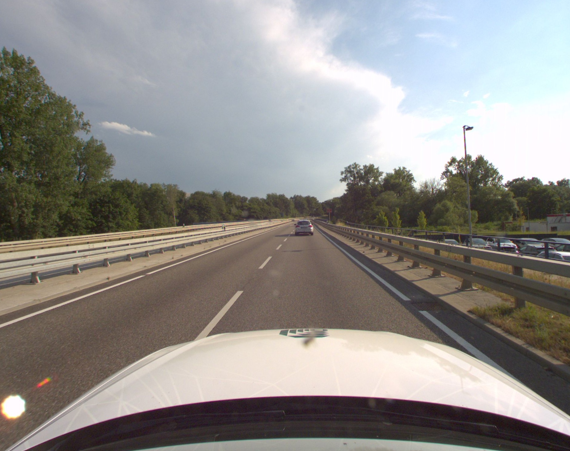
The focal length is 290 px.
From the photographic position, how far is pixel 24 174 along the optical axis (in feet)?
180

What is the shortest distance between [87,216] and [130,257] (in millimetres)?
64700

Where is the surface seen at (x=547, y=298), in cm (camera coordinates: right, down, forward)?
(317, 86, 339)

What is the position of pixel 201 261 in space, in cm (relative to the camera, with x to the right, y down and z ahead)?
(-333, 146, 1226)

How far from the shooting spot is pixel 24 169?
173 ft

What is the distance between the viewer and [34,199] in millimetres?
53615

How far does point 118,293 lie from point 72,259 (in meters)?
2.36

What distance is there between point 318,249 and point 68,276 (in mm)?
10933

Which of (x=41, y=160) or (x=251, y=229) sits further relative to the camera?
(x=41, y=160)

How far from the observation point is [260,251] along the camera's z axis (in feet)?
51.2

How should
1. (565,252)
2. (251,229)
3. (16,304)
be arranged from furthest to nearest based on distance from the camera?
(251,229) → (565,252) → (16,304)

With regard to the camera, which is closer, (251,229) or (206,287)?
(206,287)

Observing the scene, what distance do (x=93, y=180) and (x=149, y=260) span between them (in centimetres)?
7566

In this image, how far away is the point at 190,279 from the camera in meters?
8.67

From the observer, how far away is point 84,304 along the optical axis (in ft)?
20.5

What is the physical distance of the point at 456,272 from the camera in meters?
5.55

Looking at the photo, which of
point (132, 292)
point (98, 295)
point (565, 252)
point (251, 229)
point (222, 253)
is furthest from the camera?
point (251, 229)

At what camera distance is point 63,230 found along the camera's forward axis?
199 feet

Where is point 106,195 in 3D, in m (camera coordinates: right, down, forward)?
(-41.09, -6.95, 70.68)

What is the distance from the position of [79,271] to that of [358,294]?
30.7 ft

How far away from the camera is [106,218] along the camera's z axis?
6930 centimetres

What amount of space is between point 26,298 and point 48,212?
227ft

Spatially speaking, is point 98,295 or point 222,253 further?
point 222,253
